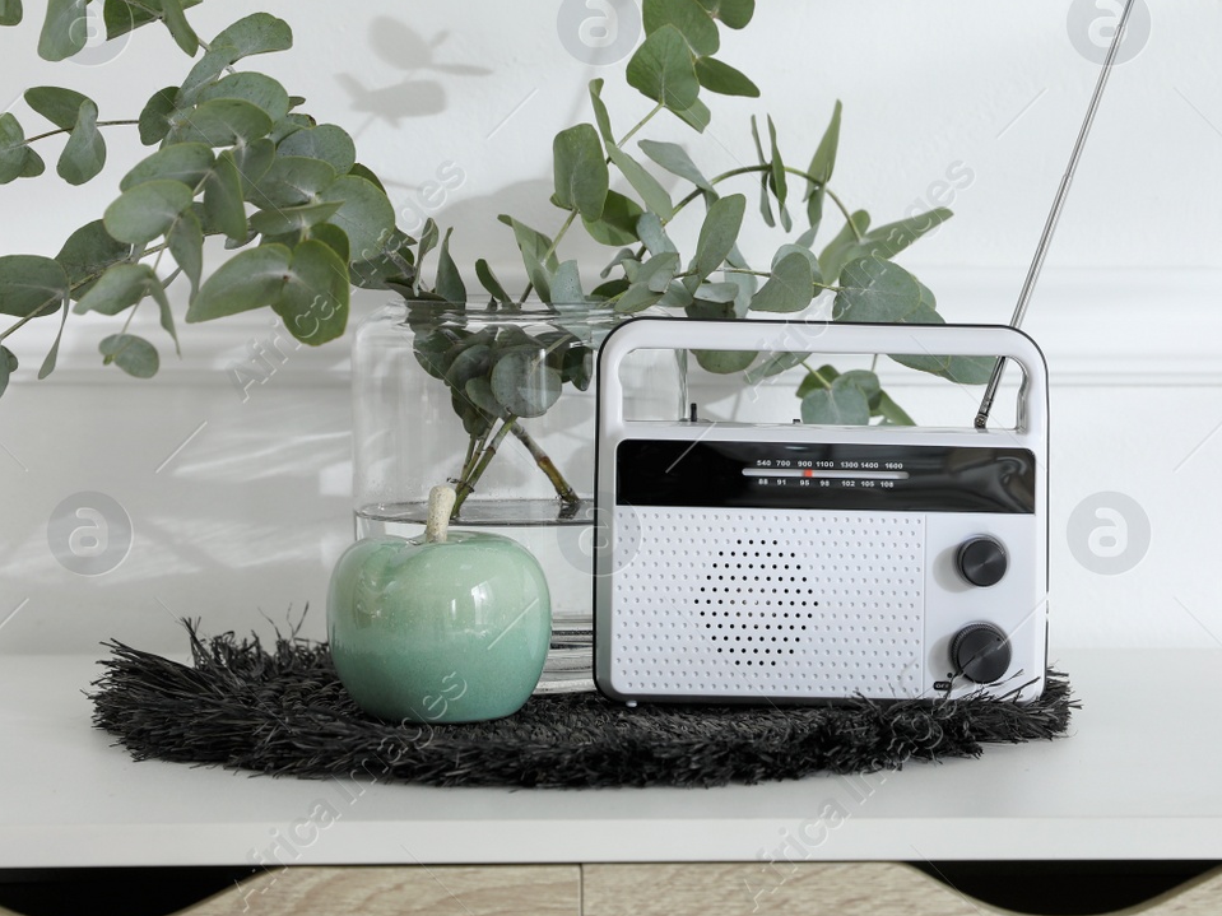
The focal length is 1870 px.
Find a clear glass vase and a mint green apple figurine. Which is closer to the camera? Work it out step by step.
Clear glass vase: pixel (493, 440), depth: about 79.8 cm
Mint green apple figurine: pixel (440, 622), depth: about 71.9 cm
Comparison: 71.9 < 79.8
Closer: mint green apple figurine
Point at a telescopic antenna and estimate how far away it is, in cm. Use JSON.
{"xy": [1086, 130], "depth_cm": 82.6}
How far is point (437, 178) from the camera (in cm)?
94.3
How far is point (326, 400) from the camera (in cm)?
93.7
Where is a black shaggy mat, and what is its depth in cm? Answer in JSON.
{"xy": [524, 744], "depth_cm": 69.0}
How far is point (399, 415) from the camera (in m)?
0.82
